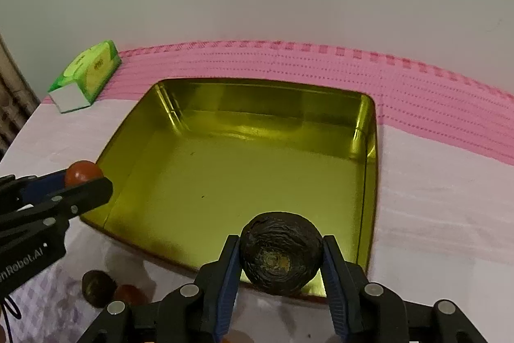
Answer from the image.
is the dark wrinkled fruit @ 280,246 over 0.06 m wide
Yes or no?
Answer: no
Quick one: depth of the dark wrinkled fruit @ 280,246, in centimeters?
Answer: 10.3
